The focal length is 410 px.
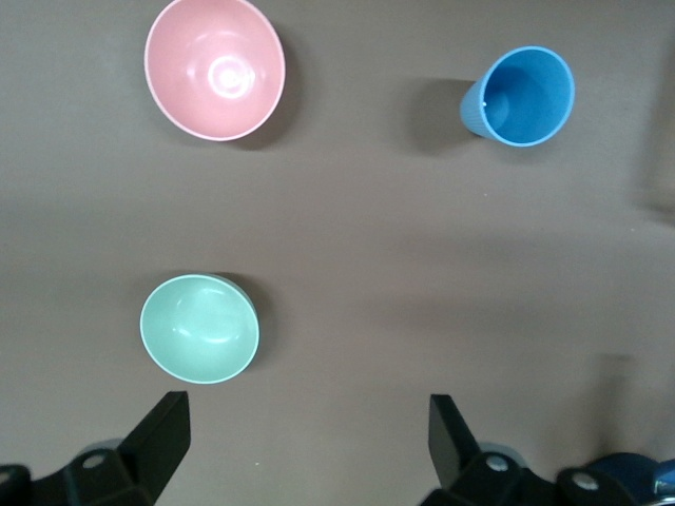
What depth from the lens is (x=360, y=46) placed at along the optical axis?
0.441m

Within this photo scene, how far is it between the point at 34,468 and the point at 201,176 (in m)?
0.487

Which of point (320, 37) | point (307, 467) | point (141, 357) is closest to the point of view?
point (320, 37)

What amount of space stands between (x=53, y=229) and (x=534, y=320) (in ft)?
1.995

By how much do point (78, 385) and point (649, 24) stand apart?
2.658 ft

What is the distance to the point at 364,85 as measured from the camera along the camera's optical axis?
45.0cm

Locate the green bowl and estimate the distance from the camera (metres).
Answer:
(200, 329), 0.515 metres

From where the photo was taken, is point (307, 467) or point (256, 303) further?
point (307, 467)

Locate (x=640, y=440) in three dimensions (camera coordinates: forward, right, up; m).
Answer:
(0.568, 0.422, -0.261)

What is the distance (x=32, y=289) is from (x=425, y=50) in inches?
21.74

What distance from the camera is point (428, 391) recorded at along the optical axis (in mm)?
546

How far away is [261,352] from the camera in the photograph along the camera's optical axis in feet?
1.746

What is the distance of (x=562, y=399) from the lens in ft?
1.806

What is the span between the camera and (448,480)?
0.386 feet

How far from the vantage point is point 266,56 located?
1.372 feet

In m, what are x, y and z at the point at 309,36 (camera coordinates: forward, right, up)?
(0.437, -0.033, 0.236)

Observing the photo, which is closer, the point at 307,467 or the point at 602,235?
the point at 602,235

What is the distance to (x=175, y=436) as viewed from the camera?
0.452 feet
